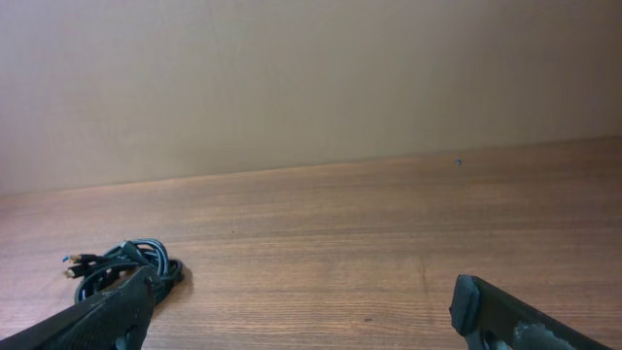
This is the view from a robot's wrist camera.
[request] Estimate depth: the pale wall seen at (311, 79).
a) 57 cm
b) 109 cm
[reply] a
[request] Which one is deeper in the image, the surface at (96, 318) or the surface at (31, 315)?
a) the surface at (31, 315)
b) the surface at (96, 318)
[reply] a
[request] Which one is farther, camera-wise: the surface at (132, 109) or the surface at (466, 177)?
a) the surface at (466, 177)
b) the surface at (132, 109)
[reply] b
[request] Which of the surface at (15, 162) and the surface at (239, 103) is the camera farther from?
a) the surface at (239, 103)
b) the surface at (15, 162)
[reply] b
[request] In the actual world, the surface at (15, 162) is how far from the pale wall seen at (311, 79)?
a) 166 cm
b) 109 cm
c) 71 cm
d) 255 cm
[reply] c
